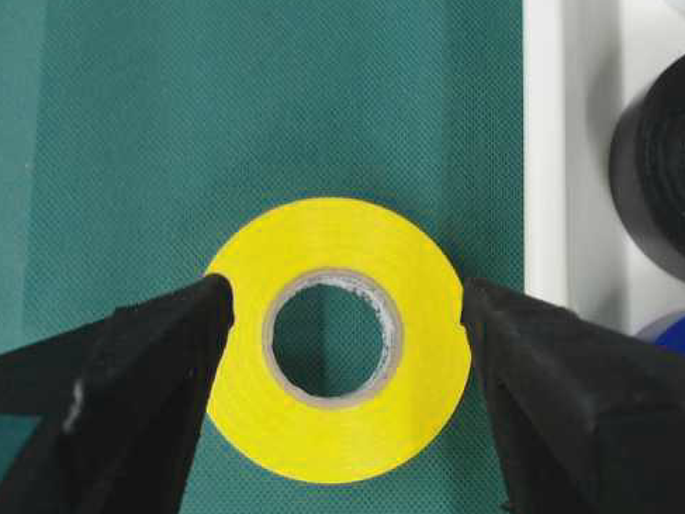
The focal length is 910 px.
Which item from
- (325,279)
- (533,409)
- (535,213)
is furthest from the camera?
(325,279)

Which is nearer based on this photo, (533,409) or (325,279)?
(533,409)

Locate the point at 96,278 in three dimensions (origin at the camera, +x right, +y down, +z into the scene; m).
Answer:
(-0.069, 0.006, 0.257)

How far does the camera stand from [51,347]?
0.363ft

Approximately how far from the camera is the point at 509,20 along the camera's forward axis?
0.277 metres

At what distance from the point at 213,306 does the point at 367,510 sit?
123mm

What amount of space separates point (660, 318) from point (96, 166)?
16.8 cm

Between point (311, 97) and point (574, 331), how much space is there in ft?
0.548

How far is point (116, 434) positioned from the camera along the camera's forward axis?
0.105 metres

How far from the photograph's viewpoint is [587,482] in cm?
10.5

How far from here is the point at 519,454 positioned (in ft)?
0.427

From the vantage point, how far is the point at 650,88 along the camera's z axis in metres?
0.256

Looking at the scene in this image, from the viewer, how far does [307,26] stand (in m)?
0.273

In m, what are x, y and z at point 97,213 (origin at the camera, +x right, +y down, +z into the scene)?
(-0.069, -0.012, 0.260)

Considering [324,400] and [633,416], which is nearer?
[633,416]

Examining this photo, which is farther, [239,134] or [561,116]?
[239,134]

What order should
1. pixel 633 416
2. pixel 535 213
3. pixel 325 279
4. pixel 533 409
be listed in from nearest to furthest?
pixel 633 416, pixel 533 409, pixel 535 213, pixel 325 279

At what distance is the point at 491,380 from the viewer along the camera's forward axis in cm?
14.5

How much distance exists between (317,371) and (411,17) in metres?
0.109

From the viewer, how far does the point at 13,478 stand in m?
0.080

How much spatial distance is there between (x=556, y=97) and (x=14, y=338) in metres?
0.159

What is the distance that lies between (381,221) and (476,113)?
0.165 feet

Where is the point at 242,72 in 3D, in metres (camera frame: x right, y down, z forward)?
(-0.029, -0.054, 0.269)
